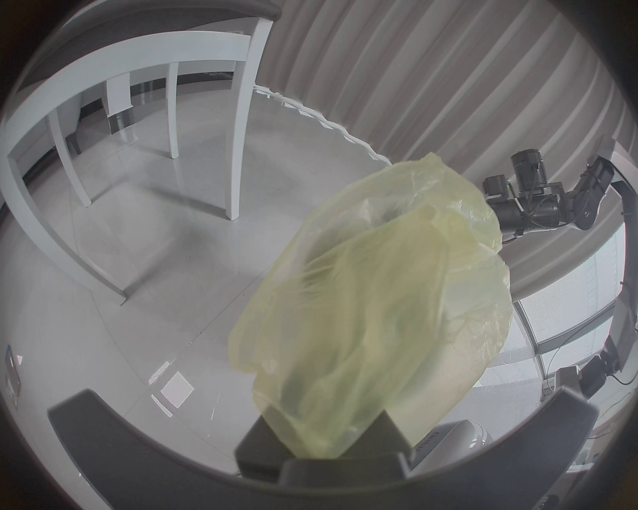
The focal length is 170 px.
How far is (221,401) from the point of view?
8.94 inches

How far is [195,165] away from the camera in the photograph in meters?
0.47

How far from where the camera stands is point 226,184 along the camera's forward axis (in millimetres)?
346

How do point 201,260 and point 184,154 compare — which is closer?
point 201,260

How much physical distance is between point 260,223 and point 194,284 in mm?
230

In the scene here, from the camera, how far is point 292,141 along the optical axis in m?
0.76

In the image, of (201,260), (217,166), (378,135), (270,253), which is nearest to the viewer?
(201,260)

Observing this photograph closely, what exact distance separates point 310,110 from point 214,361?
1.61m

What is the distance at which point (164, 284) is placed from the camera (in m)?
0.29

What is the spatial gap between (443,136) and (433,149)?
110 mm

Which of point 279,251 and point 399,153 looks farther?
point 399,153

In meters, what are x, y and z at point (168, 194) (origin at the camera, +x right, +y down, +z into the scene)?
(-0.433, -0.178, 0.382)

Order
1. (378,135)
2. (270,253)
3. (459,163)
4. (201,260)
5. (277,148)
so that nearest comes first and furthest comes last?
(201,260) < (270,253) < (277,148) < (459,163) < (378,135)

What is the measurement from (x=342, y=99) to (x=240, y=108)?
46.13 inches

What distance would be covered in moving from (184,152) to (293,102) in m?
1.14

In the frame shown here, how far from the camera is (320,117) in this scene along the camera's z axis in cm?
112.9

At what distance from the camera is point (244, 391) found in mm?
253

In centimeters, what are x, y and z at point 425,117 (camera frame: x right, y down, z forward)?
(66.2, -84.9, 76.7)

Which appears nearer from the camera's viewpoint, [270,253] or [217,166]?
[270,253]

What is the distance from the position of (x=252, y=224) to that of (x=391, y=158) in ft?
3.65

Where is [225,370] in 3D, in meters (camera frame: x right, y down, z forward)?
(-0.174, 0.217, 0.261)

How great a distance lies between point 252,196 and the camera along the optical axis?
49.5 centimetres

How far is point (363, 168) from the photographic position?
0.89 metres
